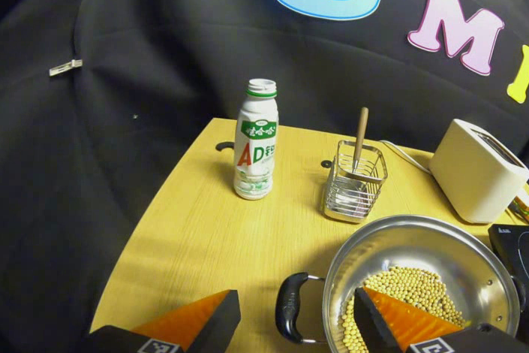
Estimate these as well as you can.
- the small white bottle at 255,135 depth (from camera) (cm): 30
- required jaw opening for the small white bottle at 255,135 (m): 0.05
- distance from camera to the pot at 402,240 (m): 0.28
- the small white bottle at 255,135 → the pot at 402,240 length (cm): 25
